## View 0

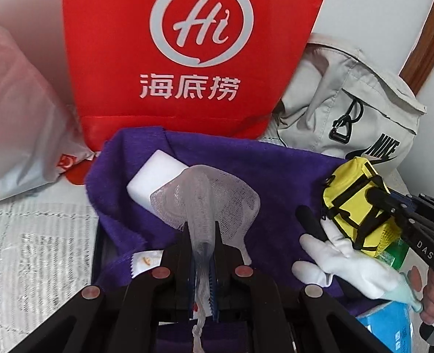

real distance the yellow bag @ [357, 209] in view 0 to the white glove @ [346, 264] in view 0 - 0.062 meters
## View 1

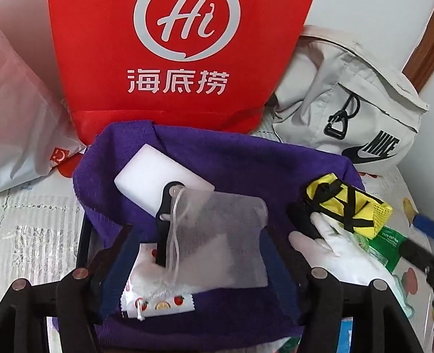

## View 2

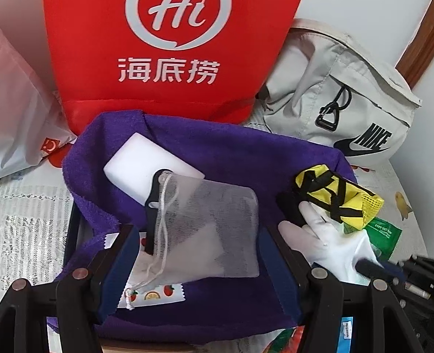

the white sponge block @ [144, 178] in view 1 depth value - 0.193 meters
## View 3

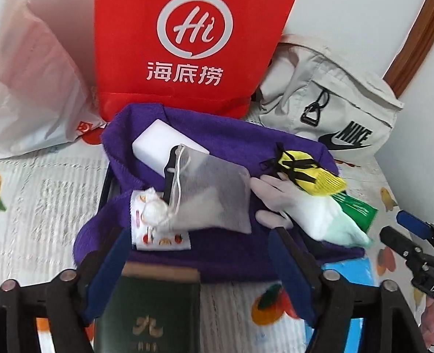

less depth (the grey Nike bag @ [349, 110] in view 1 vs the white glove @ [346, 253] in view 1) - the white glove
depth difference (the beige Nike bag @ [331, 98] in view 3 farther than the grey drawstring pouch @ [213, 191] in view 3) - 0.056 meters
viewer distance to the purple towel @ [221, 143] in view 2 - 0.258 meters
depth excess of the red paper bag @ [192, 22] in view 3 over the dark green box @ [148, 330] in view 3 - 0.077 meters
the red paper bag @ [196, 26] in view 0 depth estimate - 0.150 meters
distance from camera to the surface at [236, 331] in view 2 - 0.141 meters
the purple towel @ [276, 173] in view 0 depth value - 0.281 meters
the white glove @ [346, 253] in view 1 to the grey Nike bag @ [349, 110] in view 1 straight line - 0.176 meters
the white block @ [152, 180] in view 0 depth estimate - 0.194 meters
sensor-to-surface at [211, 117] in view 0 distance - 0.239 meters
